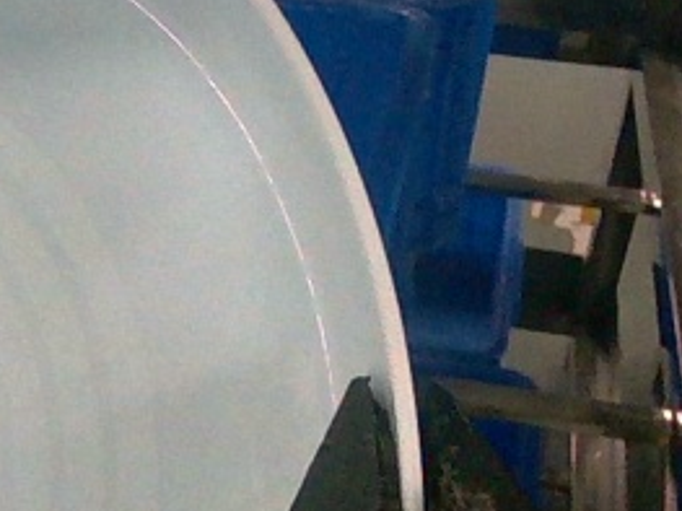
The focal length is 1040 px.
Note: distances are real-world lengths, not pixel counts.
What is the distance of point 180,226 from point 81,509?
0.113 feet

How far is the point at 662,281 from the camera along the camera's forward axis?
27.81 inches

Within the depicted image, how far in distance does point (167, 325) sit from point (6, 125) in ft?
0.113

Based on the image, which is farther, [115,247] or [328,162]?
[115,247]

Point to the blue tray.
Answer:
[348, 92]

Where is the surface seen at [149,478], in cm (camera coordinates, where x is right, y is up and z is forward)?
(-2.2, -2.5, 11.7)

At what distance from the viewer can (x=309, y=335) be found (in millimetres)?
99

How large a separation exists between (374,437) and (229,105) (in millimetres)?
42

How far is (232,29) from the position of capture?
101mm

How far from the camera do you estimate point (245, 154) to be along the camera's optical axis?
4.38 inches

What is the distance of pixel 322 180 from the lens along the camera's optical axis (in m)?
0.092

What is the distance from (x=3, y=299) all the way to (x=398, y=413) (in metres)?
0.060

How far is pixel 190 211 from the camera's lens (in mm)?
116

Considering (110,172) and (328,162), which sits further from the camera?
(110,172)

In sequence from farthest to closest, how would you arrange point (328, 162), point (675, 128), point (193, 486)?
point (675, 128) → point (193, 486) → point (328, 162)

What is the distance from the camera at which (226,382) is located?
114 millimetres

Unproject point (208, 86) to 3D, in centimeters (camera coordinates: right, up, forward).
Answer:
(-1.5, 1.9, 11.4)

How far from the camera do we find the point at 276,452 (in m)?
0.103
